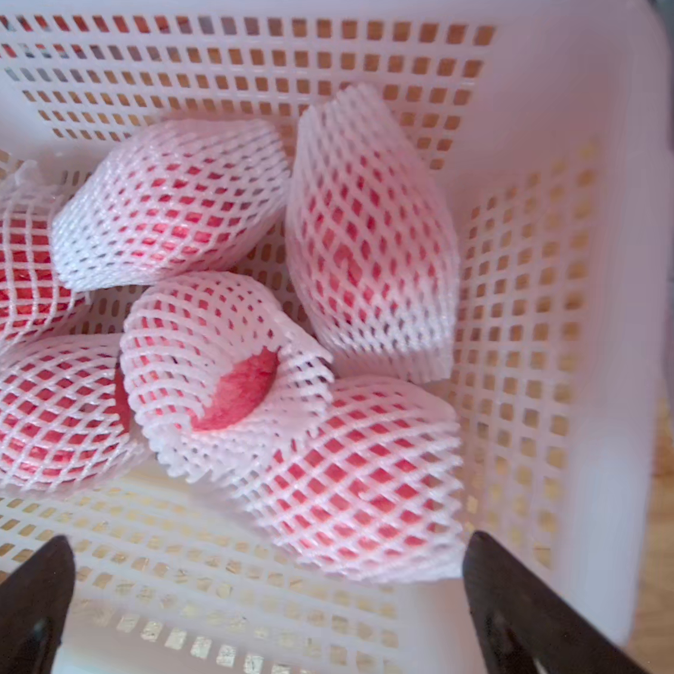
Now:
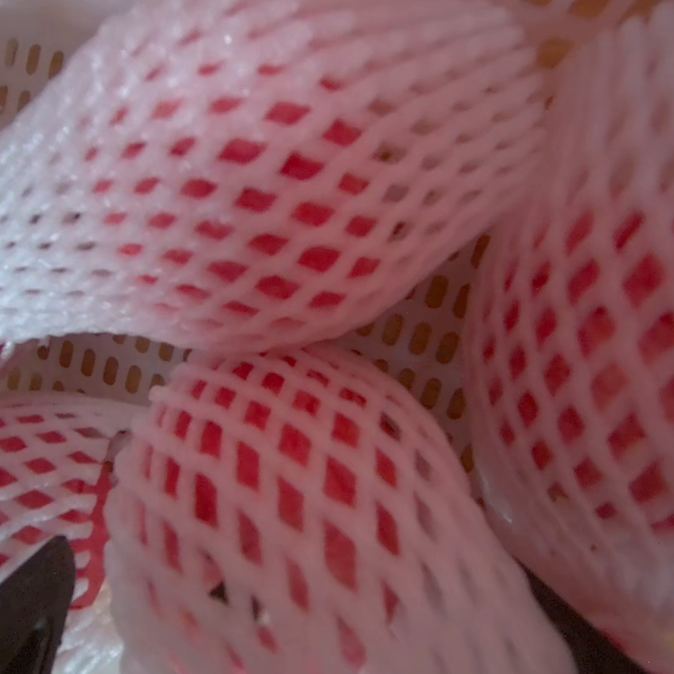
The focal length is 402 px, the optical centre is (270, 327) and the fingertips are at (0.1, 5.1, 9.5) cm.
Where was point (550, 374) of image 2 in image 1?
[319, 265]
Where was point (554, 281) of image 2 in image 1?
[309, 227]
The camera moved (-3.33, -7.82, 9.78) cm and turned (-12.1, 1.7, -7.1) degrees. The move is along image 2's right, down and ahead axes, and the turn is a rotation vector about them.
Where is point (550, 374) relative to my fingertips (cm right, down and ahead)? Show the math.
Match in image 1: (319, 265)
Lens distortion: small
With the camera's turn undone = (319, 265) rotated by (12.1, -1.7, 7.1) degrees = (322, 181)
Parallax in x = 322 - 550 = -228 px
Pixels from centre = 322 - 270 = 52 px
Depth = (focal length * move right - pixels from centre * move ahead) / parallax = (402 * (-3.33) - 52 * 9.78) / (-228) = (-1338.66 - 508.56) / (-228) = -1847.22 / (-228) = 8.1 cm
Right of the camera = (x - centre x) * depth / focal length = (550 - 270) * 8.1 / 402 = 5.6 cm
Down from the camera = (y - centre y) * depth / focal length = (374 - 327) * 8.1 / 402 = 0.9 cm
Offset = (right, down, depth) - fingertips = (5.6, 0.9, 8.1) - (0.1, 5.1, 9.5) = (5.5, -4.2, -1.4) cm
Would closing now pinch that exact spot? no
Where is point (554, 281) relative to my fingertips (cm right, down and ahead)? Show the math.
Match in image 1: (309, 227)
Lens distortion: small
With the camera's turn undone = (309, 227) rotated by (12.1, -1.7, 7.1) degrees = (318, 137)
Parallax in x = 318 - 554 = -236 px
Pixels from centre = 318 - 270 = 48 px
Depth = (focal length * move right - pixels from centre * move ahead) / parallax = (402 * (-3.33) - 48 * 9.78) / (-236) = (-1338.66 - 469.44) / (-236) = -1808.1 / (-236) = 7.7 cm
Right of the camera = (x - centre x) * depth / focal length = (554 - 270) * 7.7 / 402 = 5.4 cm
Down from the camera = (y - centre y) * depth / focal length = (281 - 327) * 7.7 / 402 = -0.9 cm
Offset = (right, down, depth) - fingertips = (5.4, -0.9, 7.7) - (0.1, 5.1, 9.5) = (5.3, -6.0, -1.8) cm
Would closing now pinch that exact spot? no
